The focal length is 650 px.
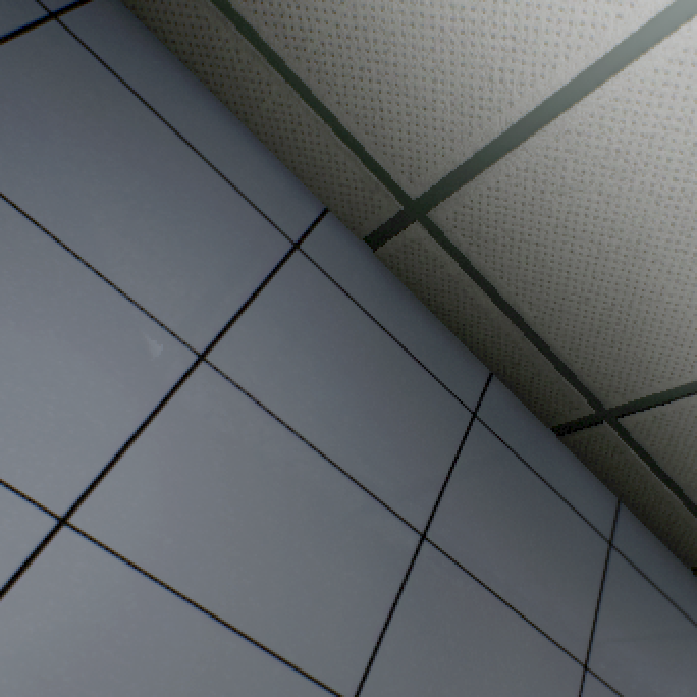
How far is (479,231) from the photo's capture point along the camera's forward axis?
6.33ft

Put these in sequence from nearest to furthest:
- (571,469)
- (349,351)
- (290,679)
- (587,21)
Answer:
(587,21), (290,679), (349,351), (571,469)

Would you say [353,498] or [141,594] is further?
[353,498]

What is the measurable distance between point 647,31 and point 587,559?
1773 mm

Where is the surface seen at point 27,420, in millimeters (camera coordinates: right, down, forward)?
(-640, 152, 1485)

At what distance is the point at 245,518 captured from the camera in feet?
5.43

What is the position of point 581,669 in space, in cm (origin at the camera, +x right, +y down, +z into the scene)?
(80, 110, 209)

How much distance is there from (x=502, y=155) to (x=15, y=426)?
4.30 feet

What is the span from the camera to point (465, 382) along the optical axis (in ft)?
7.36

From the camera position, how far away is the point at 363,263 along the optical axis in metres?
2.16

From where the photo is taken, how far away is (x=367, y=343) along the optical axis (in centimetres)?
206

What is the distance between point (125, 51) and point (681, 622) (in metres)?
2.82

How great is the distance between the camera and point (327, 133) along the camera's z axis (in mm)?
1953

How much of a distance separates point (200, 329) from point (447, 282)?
80 cm

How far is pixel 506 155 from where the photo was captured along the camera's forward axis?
172 cm

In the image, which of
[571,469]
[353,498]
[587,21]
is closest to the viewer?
[587,21]

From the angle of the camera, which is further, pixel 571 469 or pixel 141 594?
pixel 571 469

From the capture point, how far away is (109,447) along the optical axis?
1.55 meters

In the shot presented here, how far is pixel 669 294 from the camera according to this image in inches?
69.3

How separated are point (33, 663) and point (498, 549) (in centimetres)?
130

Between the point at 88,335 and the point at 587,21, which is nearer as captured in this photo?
the point at 587,21

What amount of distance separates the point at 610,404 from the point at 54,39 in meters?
1.94

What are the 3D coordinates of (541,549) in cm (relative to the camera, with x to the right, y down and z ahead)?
(68, 70, 218)
